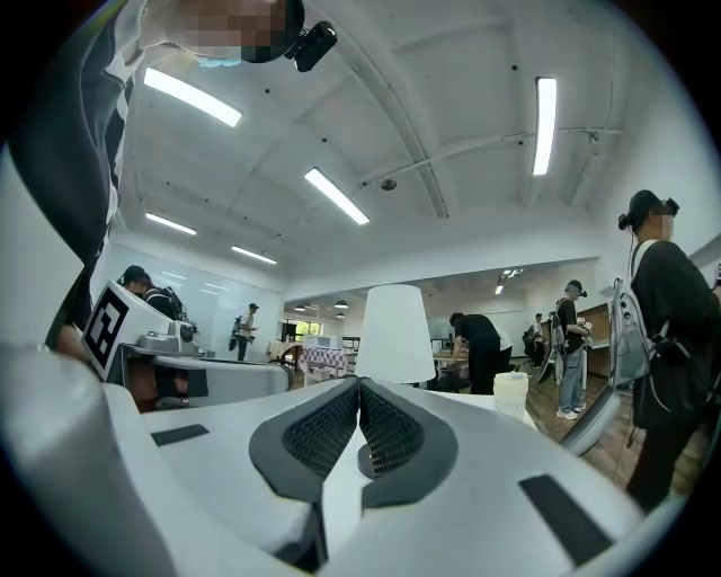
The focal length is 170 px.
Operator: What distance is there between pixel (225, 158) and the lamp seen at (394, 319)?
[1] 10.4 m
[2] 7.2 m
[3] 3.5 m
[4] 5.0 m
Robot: [3]
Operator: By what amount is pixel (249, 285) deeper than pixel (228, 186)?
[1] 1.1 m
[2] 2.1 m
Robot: [2]
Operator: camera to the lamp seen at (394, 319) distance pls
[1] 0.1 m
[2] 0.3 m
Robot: [2]
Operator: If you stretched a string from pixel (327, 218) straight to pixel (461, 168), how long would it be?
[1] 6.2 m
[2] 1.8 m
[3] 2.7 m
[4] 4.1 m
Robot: [3]
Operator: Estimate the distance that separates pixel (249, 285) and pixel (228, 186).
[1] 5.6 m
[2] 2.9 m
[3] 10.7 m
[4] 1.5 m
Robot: [2]
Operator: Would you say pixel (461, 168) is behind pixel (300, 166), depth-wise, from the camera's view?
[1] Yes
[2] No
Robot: [2]
